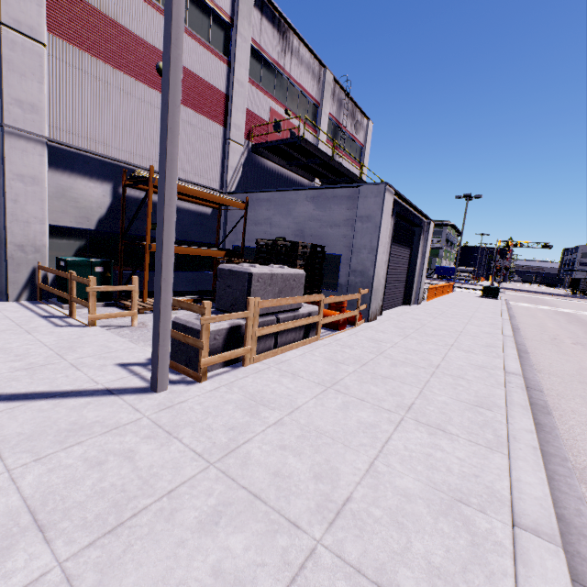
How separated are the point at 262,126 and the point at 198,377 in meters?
15.6

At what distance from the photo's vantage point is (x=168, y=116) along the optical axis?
377 centimetres

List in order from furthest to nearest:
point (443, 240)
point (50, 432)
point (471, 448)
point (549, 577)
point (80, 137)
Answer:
point (443, 240) > point (80, 137) > point (471, 448) > point (50, 432) > point (549, 577)

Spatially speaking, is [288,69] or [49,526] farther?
[288,69]

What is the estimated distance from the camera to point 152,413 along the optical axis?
3746mm

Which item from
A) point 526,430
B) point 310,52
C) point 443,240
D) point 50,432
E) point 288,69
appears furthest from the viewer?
point 443,240

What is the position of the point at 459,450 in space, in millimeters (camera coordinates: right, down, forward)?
(2036, 1924, 3590)

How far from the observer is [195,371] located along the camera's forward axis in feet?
15.6

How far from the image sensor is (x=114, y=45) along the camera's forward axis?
9969mm

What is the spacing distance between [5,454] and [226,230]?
12984 mm

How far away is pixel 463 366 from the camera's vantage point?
682cm

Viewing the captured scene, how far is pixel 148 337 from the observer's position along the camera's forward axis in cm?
709

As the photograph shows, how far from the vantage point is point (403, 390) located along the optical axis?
518 centimetres

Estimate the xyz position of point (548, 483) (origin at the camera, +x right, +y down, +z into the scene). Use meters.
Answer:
(2.99, 2.23, 3.45)

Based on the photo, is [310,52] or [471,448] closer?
[471,448]

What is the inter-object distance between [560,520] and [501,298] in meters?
30.5

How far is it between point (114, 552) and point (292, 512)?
4.33ft

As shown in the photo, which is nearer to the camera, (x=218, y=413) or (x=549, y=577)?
(x=549, y=577)

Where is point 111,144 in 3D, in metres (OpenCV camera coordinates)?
(-6.42, -5.26, 10.35)

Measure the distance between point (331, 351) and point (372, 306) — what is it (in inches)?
176

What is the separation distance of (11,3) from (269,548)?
13.3 m

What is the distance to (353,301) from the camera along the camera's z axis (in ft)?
35.9

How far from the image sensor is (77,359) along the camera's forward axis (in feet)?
16.8
